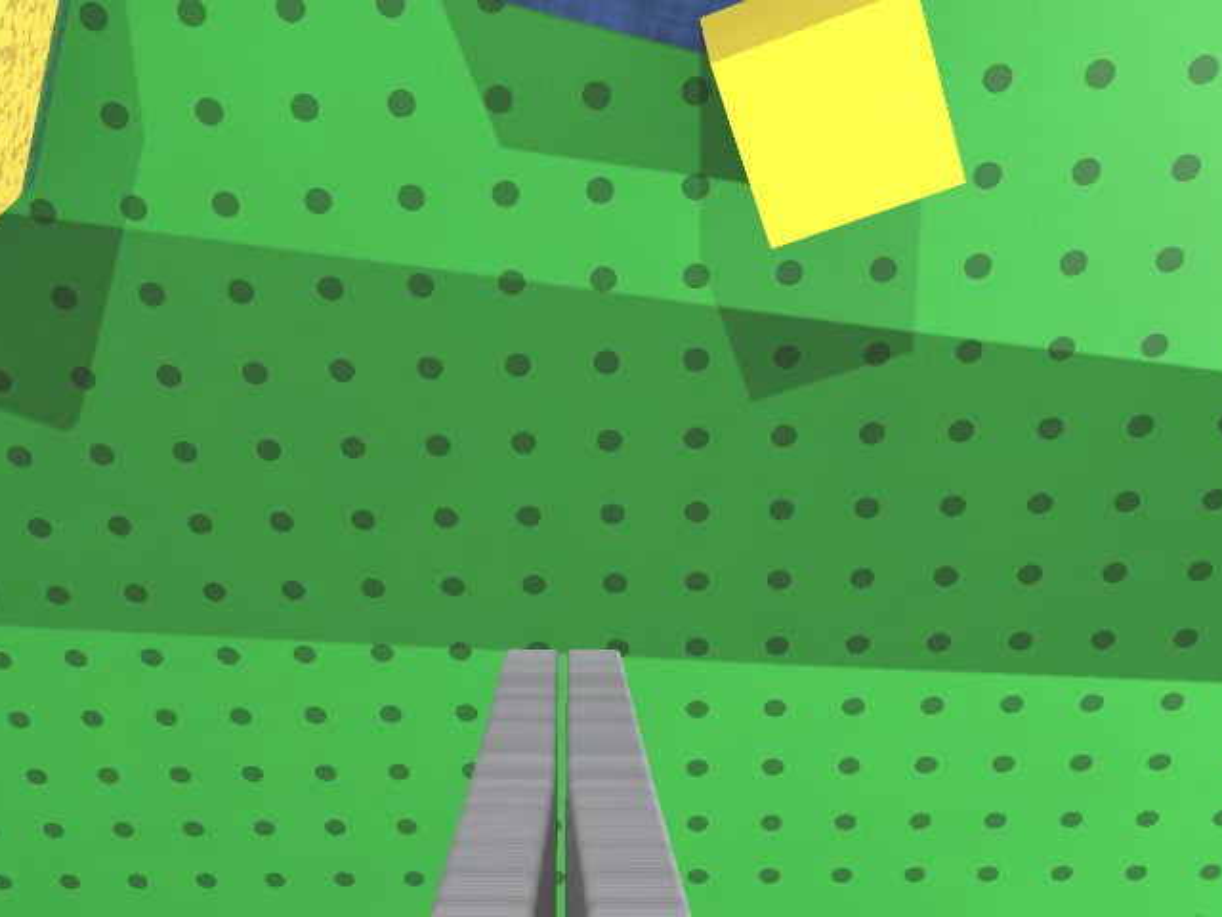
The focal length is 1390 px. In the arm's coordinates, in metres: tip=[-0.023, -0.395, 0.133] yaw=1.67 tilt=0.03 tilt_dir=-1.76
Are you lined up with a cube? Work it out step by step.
Cube: at (831, 107)
Going straight down, the gripper lands at: (590, 183)
Error right in the picture ≈ 0.039 m
Error up in the picture ≈ 0.024 m
Picture right, in the arm's axes = (cos(yaw), sin(yaw)) = (cos(1.67), sin(1.67)) = (-0.099, 0.995)
Picture up, in the arm's axes = (-sin(yaw), cos(yaw)) = (-0.995, -0.099)
Move = error right * picture right + error up * picture up = 0.039 * (-0.099, 0.995) + 0.024 * (-0.995, -0.099) = (-0.028, 0.036) m
Target = tip + move = (-0.023, -0.395) + (-0.028, 0.036) = (-0.051, -0.359) m
Distance to move = sqrt((-0.028)^2 + 0.036^2) = 0.046 m
Lined up (within 0.02 m)? 0.046 >= 0.02, so no
